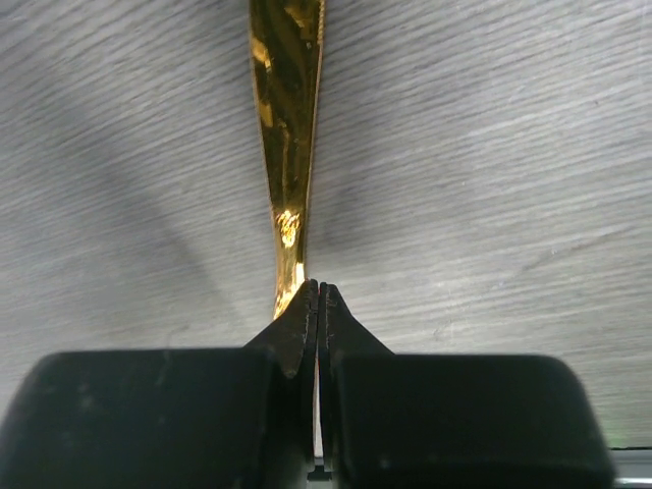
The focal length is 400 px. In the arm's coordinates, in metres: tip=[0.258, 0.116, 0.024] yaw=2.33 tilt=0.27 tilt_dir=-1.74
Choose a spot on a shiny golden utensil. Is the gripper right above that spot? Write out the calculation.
Shiny golden utensil: at (286, 28)
Where the gripper would land: (326, 268)
Error right in the image ≈ -0.010 m
Error up in the image ≈ 0.087 m
Image right, in the arm's axes = (cos(yaw), sin(yaw)) = (cos(2.33), sin(2.33)) = (-0.688, 0.725)
Image up, in the arm's axes = (-sin(yaw), cos(yaw)) = (-0.725, -0.688)
Move = error right × image right + error up × image up = -0.010 × (-0.688, 0.725) + 0.087 × (-0.725, -0.688) = (-0.056, -0.067) m
New position = tip + move = (0.258, 0.116) + (-0.056, -0.067) = (0.202, 0.049) m
Length of the move = √((-0.056)² + (-0.067)²) = 0.087 m
Lined up (within 0.02 m)? 0.087 ≥ 0.02, so no
